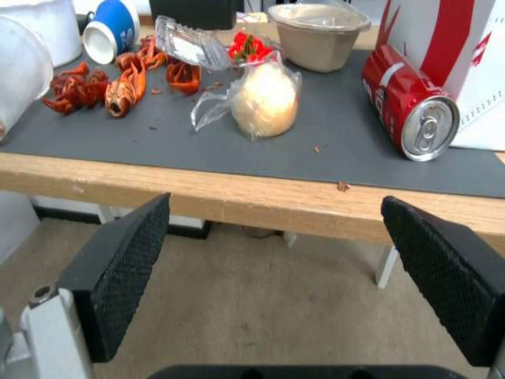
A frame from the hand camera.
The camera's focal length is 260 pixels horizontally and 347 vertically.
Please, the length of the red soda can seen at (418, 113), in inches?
5.5 in
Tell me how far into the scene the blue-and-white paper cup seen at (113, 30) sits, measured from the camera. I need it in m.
0.504 m
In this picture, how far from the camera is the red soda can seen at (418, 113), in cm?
24.9 cm
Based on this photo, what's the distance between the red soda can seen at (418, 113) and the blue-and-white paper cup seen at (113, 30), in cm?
53.9 cm
